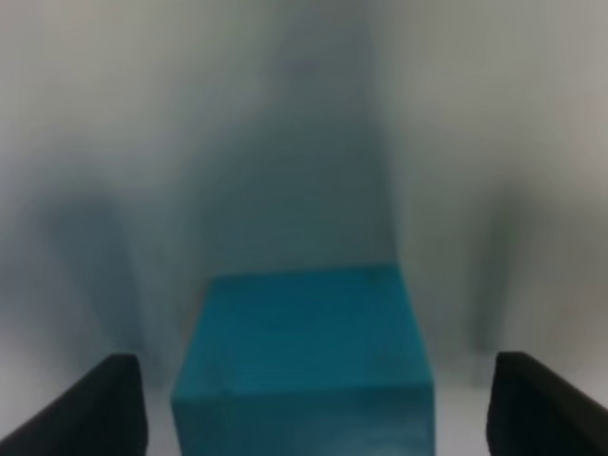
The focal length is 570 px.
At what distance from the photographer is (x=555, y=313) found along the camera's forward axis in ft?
0.443

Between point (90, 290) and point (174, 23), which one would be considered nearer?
point (174, 23)

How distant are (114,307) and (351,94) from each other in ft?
0.238

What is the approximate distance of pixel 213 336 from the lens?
112mm

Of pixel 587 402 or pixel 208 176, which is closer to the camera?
pixel 587 402

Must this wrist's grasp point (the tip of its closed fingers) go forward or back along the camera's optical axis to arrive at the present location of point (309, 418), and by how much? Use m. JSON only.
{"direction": "back", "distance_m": 0.027}

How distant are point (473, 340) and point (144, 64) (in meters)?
0.096

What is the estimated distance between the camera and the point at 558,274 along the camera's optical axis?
0.131m

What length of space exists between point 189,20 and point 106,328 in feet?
0.238

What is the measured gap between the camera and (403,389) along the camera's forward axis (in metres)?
0.095

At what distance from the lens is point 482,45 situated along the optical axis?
11.3 cm

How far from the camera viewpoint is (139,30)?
4.44 inches

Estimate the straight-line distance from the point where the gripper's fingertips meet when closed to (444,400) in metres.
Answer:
0.039

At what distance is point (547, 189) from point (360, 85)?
46mm

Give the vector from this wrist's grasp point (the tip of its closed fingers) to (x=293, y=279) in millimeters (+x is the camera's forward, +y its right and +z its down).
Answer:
(6, -7, -19)

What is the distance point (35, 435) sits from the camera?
3.42 inches

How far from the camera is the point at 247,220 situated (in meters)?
0.127

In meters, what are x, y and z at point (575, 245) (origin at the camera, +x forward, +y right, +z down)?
(0.129, 0.059, 0.003)

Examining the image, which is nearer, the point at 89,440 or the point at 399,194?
the point at 89,440

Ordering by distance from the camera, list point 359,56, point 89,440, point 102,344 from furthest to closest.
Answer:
point 102,344
point 359,56
point 89,440

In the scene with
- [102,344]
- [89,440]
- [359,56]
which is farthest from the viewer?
[102,344]

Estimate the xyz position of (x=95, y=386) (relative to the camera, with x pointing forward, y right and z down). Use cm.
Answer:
(10.3, -3.8, 2.7)

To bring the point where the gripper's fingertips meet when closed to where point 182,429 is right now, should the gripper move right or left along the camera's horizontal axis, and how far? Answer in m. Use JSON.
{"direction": "left", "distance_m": 0.025}

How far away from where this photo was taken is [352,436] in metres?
0.098

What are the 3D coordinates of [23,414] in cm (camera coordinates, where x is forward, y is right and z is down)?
(14.7, -7.2, 4.6)

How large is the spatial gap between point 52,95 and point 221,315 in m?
0.056

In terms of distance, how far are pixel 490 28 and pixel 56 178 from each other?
3.70 inches
